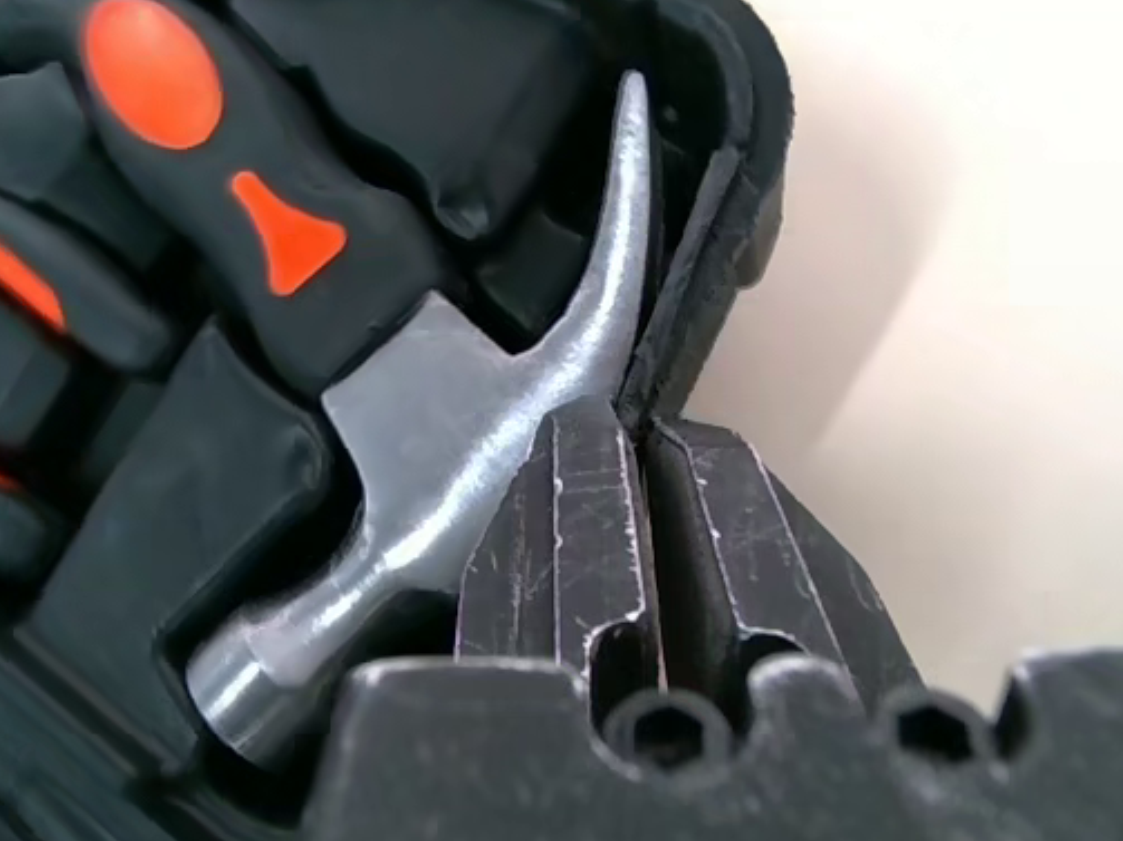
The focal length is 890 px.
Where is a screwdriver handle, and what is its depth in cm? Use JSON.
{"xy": [320, 255], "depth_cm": 10.2}
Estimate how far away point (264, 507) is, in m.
0.100
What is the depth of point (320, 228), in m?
0.102
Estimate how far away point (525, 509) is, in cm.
7.1
